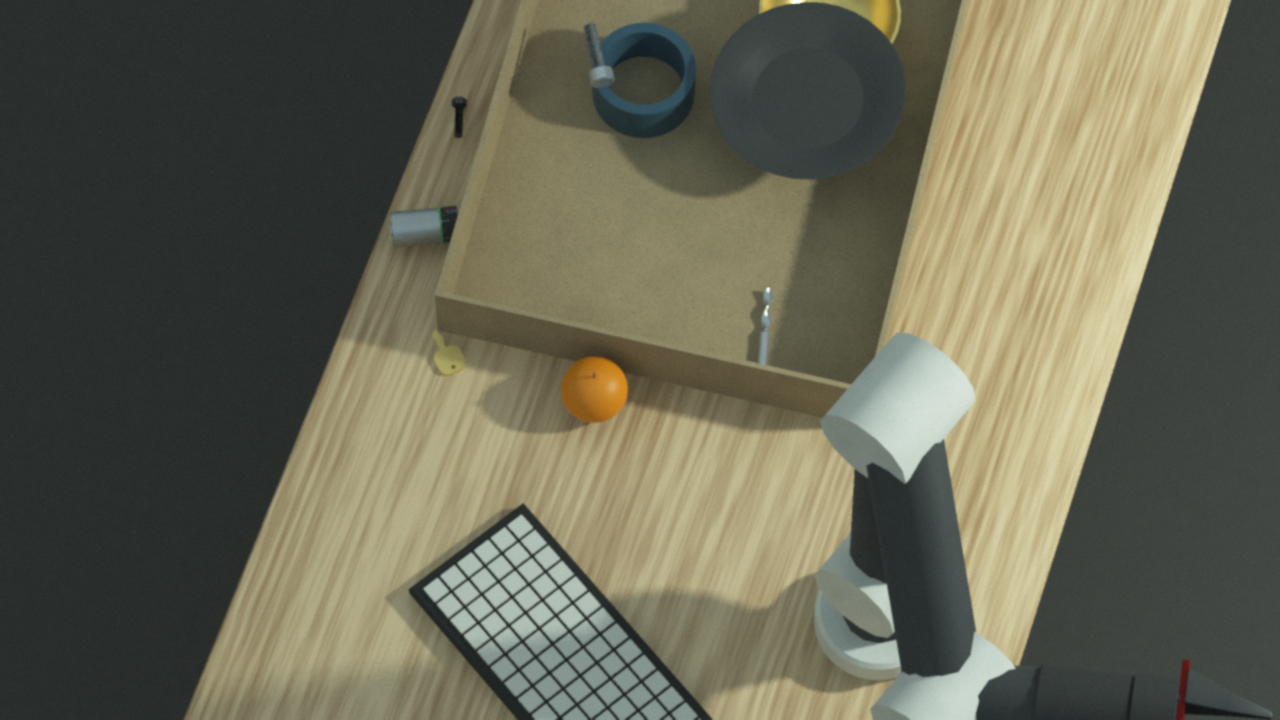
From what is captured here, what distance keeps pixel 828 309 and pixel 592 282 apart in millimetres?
217

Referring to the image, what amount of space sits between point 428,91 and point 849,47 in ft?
3.010

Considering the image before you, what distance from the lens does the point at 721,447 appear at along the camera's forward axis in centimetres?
377.8

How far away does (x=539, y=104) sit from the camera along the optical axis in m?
3.916

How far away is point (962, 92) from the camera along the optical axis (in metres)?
3.929

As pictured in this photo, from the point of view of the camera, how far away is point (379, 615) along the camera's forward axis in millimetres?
3709

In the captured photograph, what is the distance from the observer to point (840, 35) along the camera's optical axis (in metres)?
3.878

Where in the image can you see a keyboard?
[547, 631]

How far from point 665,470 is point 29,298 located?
3.527ft

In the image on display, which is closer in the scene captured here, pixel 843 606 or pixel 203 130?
pixel 843 606

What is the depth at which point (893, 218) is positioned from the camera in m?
3.871

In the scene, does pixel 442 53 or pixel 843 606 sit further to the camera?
pixel 442 53

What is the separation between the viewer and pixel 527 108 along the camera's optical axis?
12.842 feet

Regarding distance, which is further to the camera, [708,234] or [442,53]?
[442,53]

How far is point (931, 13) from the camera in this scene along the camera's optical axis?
396.0 cm

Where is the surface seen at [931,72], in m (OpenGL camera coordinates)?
(0.273, 0.269, -3.934)

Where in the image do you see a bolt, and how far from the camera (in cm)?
(459, 108), 390.6 cm

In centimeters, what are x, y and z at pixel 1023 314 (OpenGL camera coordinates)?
(35.0, 4.2, -383.5)

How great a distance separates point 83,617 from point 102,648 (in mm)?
41
